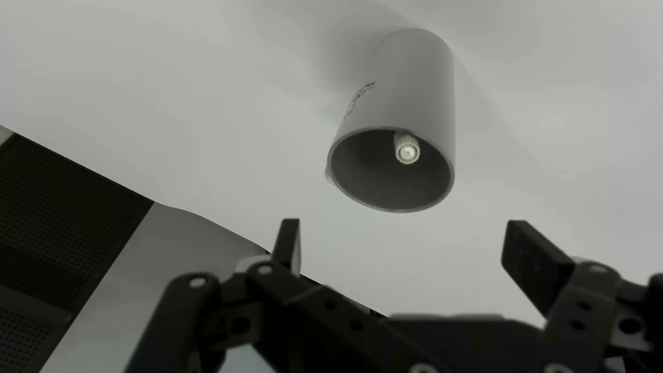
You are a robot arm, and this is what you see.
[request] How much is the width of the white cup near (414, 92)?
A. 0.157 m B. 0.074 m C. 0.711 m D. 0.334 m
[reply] B.
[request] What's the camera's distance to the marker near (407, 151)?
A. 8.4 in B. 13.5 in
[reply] A.
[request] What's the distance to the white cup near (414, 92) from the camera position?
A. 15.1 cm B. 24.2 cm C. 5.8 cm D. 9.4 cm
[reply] B.
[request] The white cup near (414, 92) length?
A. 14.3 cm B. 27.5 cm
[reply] A.
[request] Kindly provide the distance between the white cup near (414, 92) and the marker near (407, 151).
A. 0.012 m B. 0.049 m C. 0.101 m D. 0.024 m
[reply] B.
